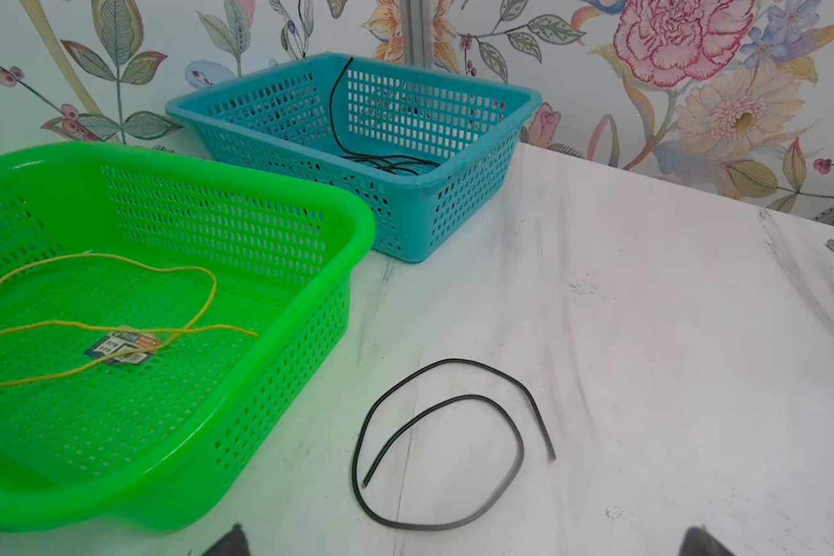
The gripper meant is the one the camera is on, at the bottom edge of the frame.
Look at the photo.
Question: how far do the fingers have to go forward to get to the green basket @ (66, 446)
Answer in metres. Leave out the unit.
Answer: 0.155

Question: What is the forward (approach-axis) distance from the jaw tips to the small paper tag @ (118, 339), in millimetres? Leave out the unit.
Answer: 241

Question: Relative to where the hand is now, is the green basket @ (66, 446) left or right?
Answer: left

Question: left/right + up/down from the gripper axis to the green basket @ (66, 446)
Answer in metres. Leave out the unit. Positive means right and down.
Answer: [-0.264, 0.117]

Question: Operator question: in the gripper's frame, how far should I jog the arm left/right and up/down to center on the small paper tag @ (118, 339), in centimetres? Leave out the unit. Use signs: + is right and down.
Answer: [-28.2, 9.1]

